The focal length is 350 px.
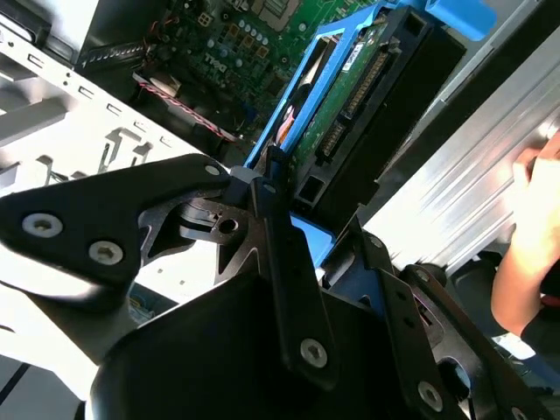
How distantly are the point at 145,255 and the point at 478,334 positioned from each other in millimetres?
101

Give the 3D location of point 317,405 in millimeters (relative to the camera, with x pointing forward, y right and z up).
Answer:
(64, 7, -37)

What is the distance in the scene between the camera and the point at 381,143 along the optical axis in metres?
0.120

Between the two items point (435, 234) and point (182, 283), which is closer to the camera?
point (435, 234)

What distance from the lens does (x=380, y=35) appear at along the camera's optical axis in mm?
116

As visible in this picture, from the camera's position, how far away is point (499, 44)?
0.744 ft

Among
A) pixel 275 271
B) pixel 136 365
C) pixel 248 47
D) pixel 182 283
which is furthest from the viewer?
pixel 182 283

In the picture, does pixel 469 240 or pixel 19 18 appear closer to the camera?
pixel 19 18

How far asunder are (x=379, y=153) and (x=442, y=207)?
40.8 centimetres

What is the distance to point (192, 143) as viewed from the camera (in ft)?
0.893

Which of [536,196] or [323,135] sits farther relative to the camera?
[536,196]

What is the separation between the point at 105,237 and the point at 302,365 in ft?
0.155

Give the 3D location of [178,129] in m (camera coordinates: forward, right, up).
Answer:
(0.271, -0.079, 0.062)

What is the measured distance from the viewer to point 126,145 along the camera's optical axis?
441mm

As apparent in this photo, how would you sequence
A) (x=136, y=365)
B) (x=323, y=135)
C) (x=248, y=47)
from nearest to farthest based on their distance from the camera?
(x=136, y=365), (x=323, y=135), (x=248, y=47)

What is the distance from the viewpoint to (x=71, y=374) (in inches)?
2.61

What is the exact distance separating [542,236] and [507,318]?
9.68 inches

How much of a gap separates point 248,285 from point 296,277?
0.012m

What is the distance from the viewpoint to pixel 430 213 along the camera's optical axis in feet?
1.595

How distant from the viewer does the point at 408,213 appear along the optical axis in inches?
19.18

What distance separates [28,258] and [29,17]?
259 mm

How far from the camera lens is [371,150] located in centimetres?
12.1

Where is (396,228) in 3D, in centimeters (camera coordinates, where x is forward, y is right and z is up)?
(49.9, 17.0, -3.0)
